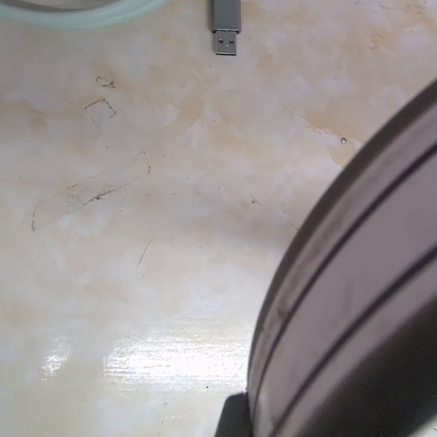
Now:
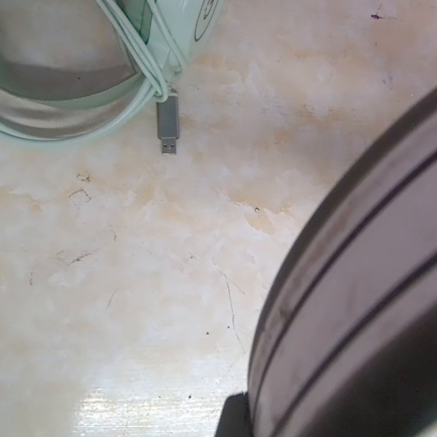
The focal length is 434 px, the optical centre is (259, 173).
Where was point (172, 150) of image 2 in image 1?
[229, 49]
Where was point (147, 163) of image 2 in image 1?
[195, 66]
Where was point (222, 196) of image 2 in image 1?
[297, 119]
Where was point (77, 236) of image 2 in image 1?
[97, 166]
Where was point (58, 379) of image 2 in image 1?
[71, 358]
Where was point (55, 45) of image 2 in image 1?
out of view
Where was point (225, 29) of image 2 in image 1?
out of view
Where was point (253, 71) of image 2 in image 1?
out of view
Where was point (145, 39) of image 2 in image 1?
out of view
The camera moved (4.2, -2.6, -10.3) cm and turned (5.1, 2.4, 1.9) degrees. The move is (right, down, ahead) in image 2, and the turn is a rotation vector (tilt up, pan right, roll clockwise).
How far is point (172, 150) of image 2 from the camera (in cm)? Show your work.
Match in image 1: (229, 49)
Lens distortion: small, but non-square pixels can throw off triangulation
Depth ~ 35.5 cm
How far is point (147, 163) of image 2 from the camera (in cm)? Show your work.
Match in image 1: (195, 66)
Lens distortion: small, but non-square pixels can throw off triangulation
Depth ~ 35.4 cm
